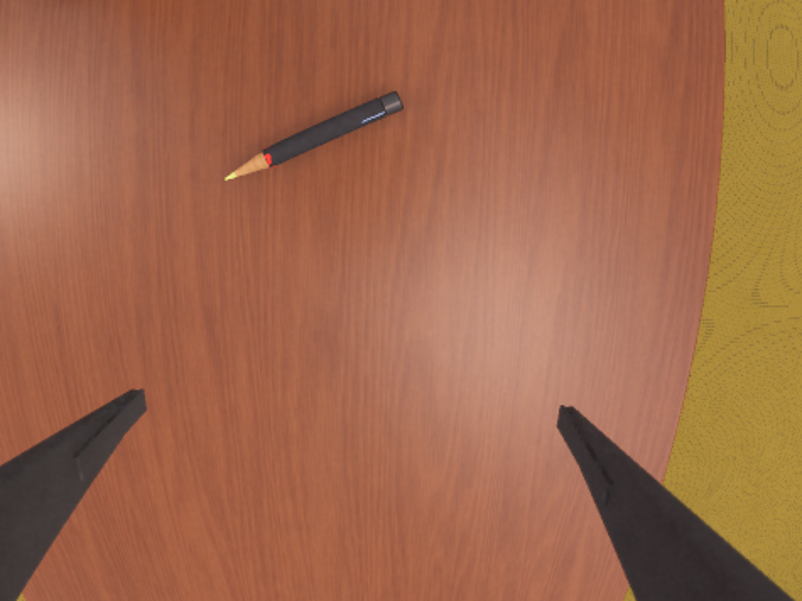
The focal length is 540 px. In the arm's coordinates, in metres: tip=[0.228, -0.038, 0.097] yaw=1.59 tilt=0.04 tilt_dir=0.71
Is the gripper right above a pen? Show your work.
Pen: pixel (323, 134)
Spot straight below the gripper: (367, 260)
Error right in the picture ≈ -0.023 m
Error up in the picture ≈ 0.063 m
Picture right, in the arm's axes = (cos(yaw), sin(yaw)) = (cos(1.59), sin(1.59)) = (-0.019, 1.000)
Picture up, in the arm's axes = (-sin(yaw), cos(yaw)) = (-1.000, -0.019)
Move = error right × picture right + error up × picture up = -0.023 × (-0.019, 1.000) + 0.063 × (-1.000, -0.019) = (-0.063, -0.024) m
Target = tip + move = (0.228, -0.038) + (-0.063, -0.024) = (0.165, -0.062) m
Length of the move = √((-0.063)² + (-0.024)²) = 0.067 m
Lined up (within 0.02 m)? 0.067 ≥ 0.02, so no
